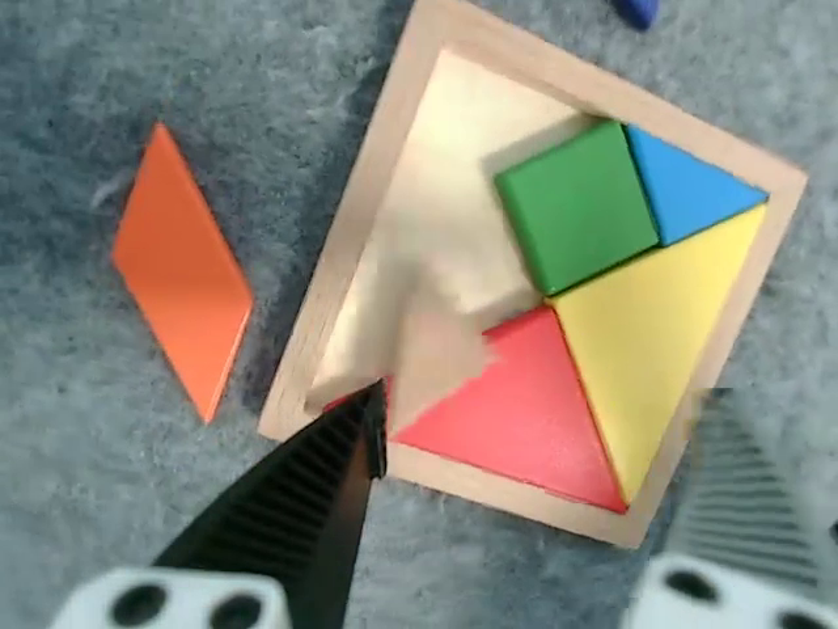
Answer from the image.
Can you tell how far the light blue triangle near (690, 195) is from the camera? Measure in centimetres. around 16.5 centimetres
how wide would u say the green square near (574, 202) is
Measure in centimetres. around 3.6 centimetres
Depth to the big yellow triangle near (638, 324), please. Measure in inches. around 6.6 inches
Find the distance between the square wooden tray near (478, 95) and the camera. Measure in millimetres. around 160 millimetres
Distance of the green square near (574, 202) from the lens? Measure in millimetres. around 161 millimetres
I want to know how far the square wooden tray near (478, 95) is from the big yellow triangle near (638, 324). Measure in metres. around 0.077 metres
